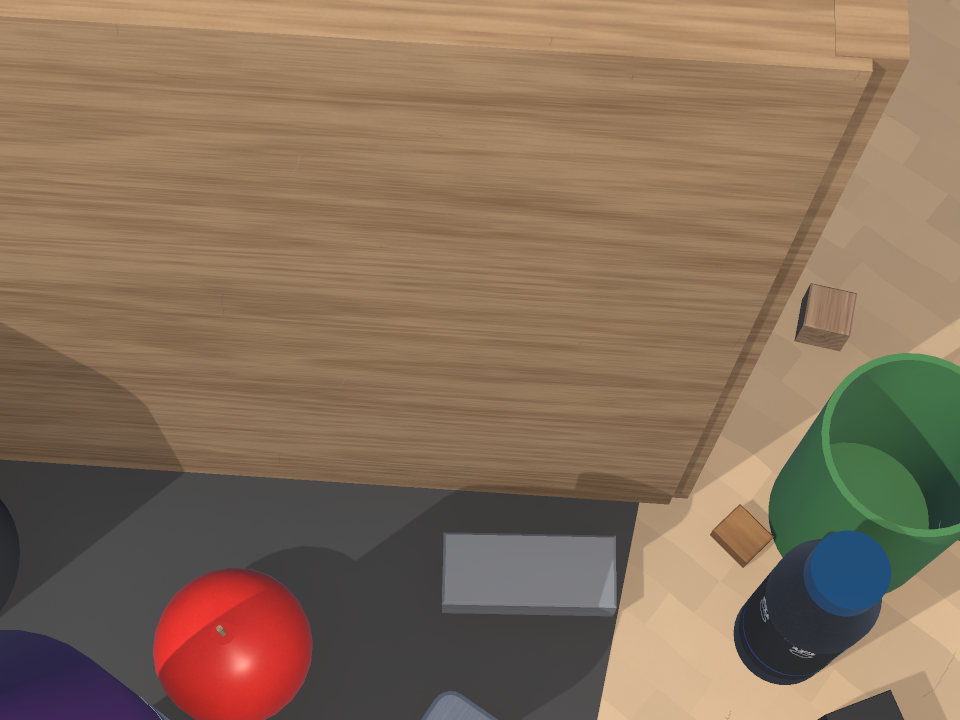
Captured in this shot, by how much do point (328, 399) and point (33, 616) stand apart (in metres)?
0.194

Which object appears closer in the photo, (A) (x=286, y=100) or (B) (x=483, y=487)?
(A) (x=286, y=100)

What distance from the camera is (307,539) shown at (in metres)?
0.712

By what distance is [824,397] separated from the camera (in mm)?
740

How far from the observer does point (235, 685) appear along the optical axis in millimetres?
632

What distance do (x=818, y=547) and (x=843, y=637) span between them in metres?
0.046

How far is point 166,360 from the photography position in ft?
1.908

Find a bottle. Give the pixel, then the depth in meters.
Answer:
(812, 607), 0.589 meters

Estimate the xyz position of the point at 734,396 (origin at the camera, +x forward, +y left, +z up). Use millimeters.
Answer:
(587, -97, -14)

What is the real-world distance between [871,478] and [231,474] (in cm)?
29.9

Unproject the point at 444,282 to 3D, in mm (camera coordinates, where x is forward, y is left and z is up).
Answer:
(496, 11, 25)

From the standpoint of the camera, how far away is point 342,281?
501 mm

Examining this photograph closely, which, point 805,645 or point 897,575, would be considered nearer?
point 805,645

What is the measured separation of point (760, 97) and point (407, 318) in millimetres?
183

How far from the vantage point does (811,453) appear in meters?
0.631

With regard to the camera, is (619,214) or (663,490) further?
(663,490)

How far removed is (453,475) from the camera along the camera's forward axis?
69.9 cm

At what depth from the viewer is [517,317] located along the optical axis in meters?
0.519
